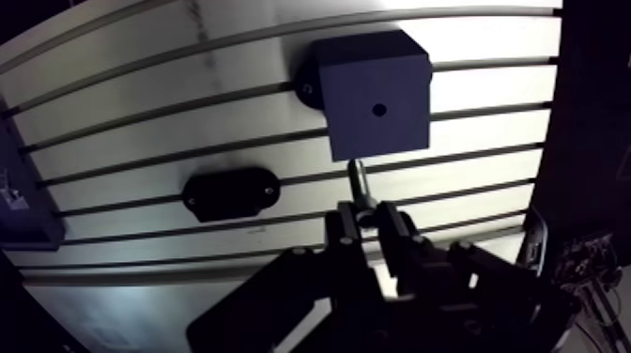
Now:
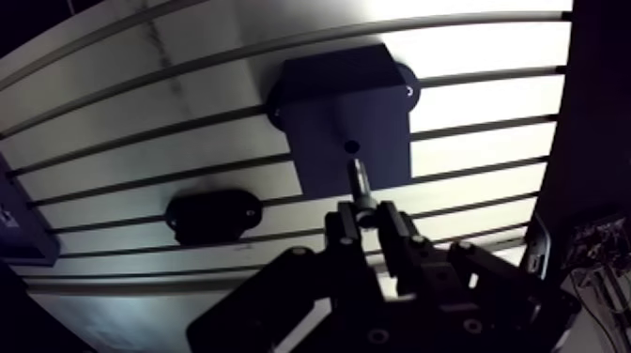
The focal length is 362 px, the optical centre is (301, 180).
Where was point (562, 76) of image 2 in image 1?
[555, 67]
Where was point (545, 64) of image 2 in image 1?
[539, 54]
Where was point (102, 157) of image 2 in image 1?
[125, 131]
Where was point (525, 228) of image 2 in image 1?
[523, 216]
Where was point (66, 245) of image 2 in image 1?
[72, 230]
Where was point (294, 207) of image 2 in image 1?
[311, 186]
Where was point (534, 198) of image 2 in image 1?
[531, 185]
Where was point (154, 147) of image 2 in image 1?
[180, 122]
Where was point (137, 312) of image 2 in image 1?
[139, 304]
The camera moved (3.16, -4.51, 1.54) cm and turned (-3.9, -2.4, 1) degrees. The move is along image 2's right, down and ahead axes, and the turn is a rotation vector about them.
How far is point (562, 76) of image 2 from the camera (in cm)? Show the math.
Match in image 1: (555, 67)
Lens distortion: too large to triangulate
Depth by eye ≈ 24.7 cm
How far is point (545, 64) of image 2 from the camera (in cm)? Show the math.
Match in image 1: (539, 54)
Lens distortion: too large to triangulate
Depth by eye ≈ 24.1 cm
